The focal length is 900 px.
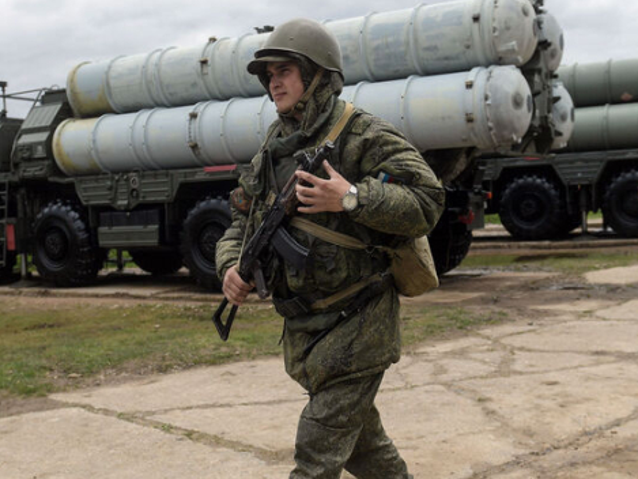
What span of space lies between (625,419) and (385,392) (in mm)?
1394

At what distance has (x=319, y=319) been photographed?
271cm

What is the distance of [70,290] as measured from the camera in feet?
41.6

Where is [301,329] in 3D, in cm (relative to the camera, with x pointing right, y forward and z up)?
(-5, 276, -28)

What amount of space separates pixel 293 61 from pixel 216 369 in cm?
378

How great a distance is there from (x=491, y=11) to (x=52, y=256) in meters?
7.45

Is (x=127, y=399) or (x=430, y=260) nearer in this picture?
(x=430, y=260)

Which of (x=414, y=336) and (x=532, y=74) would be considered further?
(x=532, y=74)

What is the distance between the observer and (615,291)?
957 cm

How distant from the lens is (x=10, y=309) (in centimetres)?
1102

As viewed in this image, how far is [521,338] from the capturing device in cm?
691

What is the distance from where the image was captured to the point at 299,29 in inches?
108

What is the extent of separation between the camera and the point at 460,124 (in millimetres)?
9107

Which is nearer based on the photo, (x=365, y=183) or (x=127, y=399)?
(x=365, y=183)

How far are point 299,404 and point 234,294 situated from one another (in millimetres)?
2340

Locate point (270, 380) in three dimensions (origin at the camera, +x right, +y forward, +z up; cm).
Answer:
(-31, 572, -90)

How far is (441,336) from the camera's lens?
282 inches

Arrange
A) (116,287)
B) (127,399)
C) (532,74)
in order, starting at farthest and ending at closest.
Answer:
(116,287)
(532,74)
(127,399)

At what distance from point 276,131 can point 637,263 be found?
10263 millimetres

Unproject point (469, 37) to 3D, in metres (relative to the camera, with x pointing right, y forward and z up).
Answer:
(1.55, 9.28, 2.07)

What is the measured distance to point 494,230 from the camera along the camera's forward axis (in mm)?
22008

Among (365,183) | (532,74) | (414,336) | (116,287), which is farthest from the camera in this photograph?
(116,287)

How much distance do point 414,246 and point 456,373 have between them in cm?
308
